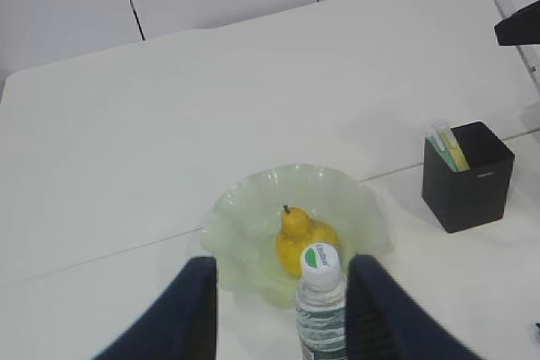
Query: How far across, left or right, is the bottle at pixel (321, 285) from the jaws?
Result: 37mm right
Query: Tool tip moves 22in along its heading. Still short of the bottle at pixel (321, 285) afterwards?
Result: no
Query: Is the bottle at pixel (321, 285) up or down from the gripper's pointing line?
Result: down
